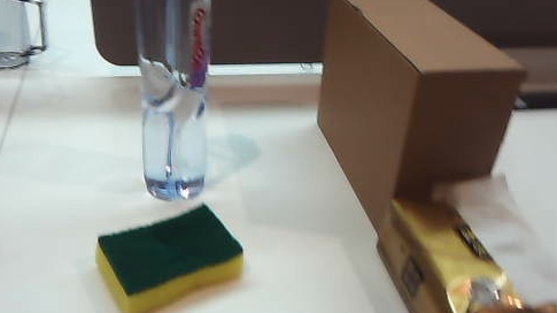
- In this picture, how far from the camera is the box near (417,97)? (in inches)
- Approximately 16.3 in.
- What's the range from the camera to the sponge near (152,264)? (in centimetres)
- I'd estimate 41.5 cm.
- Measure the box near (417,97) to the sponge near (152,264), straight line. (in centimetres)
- Just about 24.9 cm.
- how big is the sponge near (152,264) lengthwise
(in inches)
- Best guess, 4.2 in.
